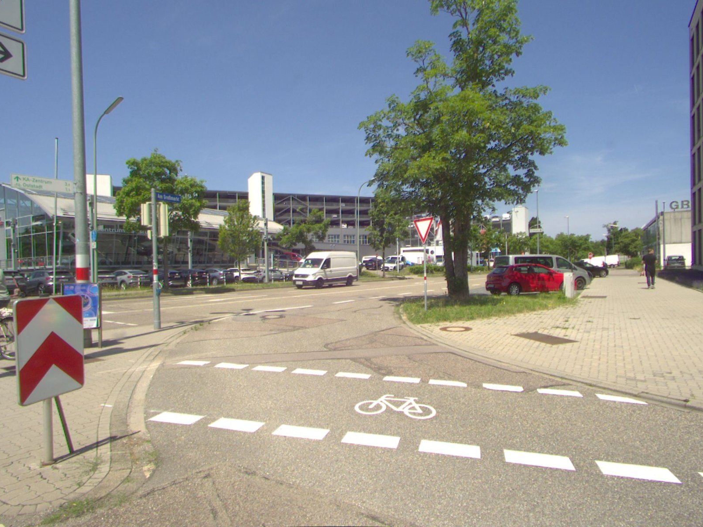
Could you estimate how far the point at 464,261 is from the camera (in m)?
15.8

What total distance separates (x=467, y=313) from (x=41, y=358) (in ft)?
33.6

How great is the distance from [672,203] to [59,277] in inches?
2729

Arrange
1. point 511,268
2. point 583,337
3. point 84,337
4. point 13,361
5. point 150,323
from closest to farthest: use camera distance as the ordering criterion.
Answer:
point 84,337, point 13,361, point 583,337, point 150,323, point 511,268

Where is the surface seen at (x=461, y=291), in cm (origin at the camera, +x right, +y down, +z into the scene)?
(388, 96, 1544)

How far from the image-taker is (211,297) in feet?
72.0

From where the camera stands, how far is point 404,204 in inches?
577

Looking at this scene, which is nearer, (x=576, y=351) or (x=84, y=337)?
(x=84, y=337)

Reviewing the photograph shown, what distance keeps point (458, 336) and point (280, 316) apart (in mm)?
5801

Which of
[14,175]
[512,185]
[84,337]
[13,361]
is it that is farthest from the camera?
[512,185]

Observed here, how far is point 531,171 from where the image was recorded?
623 inches

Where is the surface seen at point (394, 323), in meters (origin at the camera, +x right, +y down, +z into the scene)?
(1.20, 1.63, 12.18)

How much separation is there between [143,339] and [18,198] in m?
47.2

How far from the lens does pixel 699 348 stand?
7.76 meters

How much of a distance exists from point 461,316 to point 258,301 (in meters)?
11.0

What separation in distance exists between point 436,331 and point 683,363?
478 cm

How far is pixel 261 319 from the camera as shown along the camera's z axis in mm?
12746

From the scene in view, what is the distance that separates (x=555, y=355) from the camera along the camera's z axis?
7.69 metres

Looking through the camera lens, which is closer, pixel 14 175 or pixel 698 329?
pixel 14 175

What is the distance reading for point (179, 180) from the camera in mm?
24301

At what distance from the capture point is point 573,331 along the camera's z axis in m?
9.74

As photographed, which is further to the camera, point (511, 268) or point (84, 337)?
point (511, 268)

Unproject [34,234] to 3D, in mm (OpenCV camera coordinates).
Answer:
(-32431, -2889, 43027)
